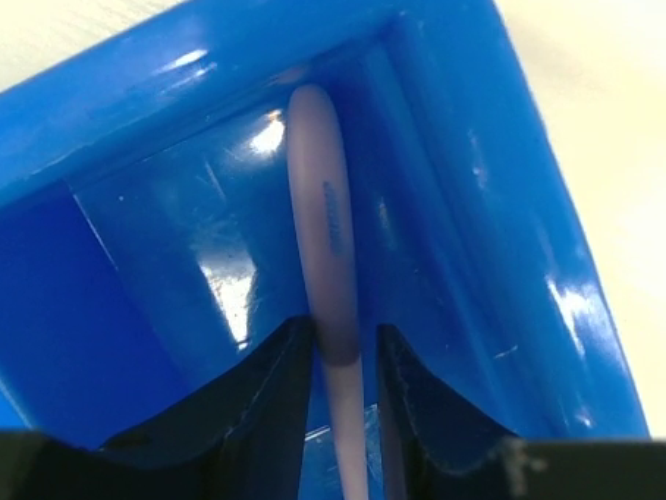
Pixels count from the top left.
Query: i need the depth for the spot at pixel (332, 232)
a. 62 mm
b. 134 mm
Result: b
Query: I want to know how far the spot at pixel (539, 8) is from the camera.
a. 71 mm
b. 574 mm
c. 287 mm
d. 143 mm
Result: d
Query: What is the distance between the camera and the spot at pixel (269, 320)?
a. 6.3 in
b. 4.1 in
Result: a
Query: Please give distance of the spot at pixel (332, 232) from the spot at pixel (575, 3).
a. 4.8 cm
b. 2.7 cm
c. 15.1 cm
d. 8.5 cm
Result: d
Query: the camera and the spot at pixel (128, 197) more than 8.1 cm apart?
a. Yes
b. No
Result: a
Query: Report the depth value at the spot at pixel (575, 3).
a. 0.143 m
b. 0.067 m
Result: a
